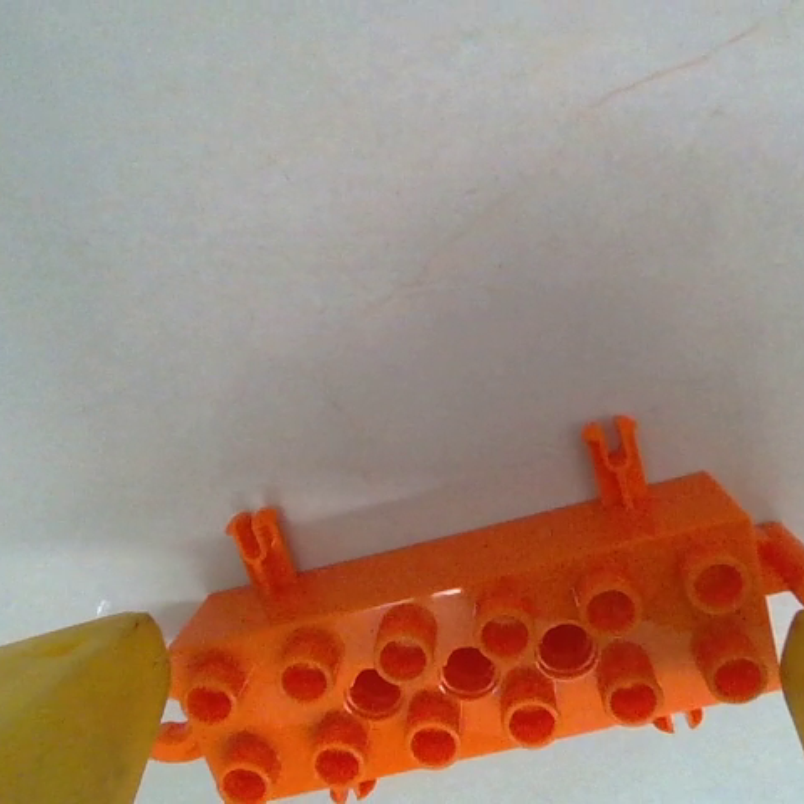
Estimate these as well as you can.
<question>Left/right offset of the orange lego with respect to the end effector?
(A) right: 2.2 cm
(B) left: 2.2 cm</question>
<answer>A</answer>
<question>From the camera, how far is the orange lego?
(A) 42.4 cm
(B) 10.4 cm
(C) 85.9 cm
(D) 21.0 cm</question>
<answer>B</answer>
